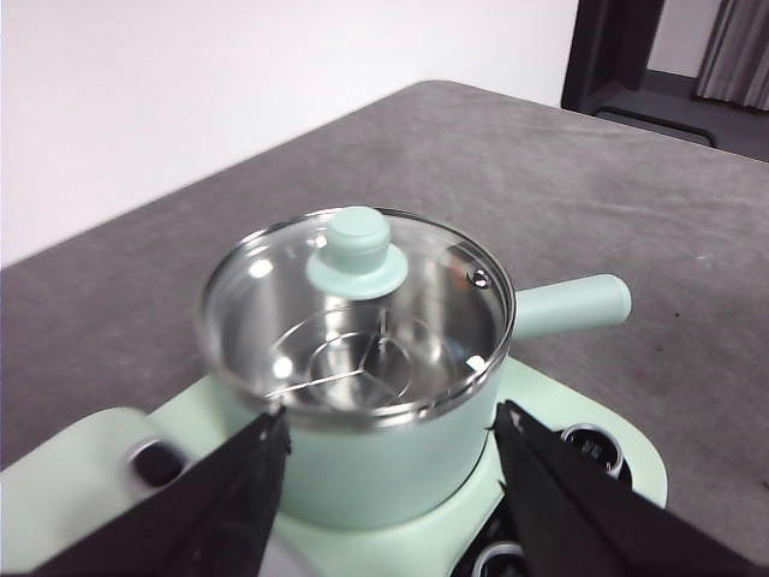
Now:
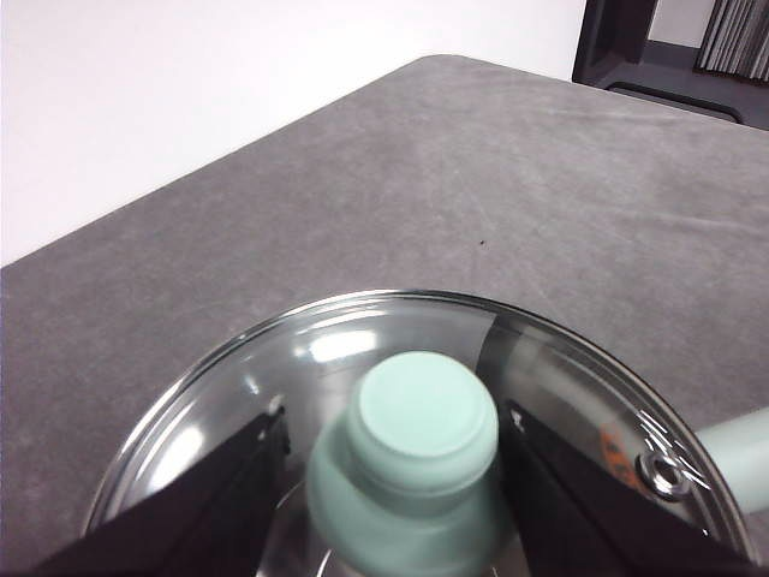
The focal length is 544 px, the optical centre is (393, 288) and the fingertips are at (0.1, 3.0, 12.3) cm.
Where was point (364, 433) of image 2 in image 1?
[332, 231]
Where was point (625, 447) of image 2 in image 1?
[463, 270]
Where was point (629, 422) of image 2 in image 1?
[467, 260]
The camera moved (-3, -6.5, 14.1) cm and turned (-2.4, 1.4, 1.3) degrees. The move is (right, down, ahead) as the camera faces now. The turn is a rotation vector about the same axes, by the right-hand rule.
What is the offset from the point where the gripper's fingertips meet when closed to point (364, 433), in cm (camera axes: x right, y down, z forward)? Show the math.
Match in image 1: (332, 231)
Lens distortion: small
Corrected for the turn = (332, 231) rotated by (2.4, -1.4, -1.3) degrees = (317, 209)
Shift in y = 209 - 433 = -224 px
Pixels from centre = 209 - 288 = -79 px
Depth = (focal length * move down - pixels from centre * move ahead) / shift = (544 * (-6.5) - (-79) * 14.1) / (-224) = (-3536 - (-1113.9)) / (-224) = -2422.1 / (-224) = 10.8 cm
Right of the camera = (x - centre x) * depth / focal length = (364 - 393) * 10.8 / 544 = -0.6 cm
Down from the camera = (y - centre y) * depth / focal length = (433 - 288) * 10.8 / 544 = 2.9 cm
Offset = (right, down, depth) - fingertips = (-0.6, 2.9, 10.8) - (0.1, 3.0, 12.3) = (-0.7, -0.1, -1.5) cm
Between the fingers? yes
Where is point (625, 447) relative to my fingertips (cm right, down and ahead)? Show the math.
Match in image 1: (463, 270)
Lens distortion: small
Corrected for the turn = (463, 270) rotated by (2.4, -1.4, -1.3) degrees = (449, 246)
Shift in y = 246 - 447 = -201 px
Pixels from centre = 246 - 288 = -42 px
Depth = (focal length * move down - pixels from centre * move ahead) / shift = (544 * (-6.5) - (-42) * 14.1) / (-201) = (-3536 - (-592.2)) / (-201) = -2943.8 / (-201) = 14.6 cm
Right of the camera = (x - centre x) * depth / focal length = (625 - 393) * 14.6 / 544 = 6.2 cm
Down from the camera = (y - centre y) * depth / focal length = (447 - 288) * 14.6 / 544 = 4.3 cm
Offset = (right, down, depth) - fingertips = (6.2, 4.3, 14.6) - (0.1, 3.0, 12.3) = (6.1, 1.3, 2.3) cm
Between the fingers? no
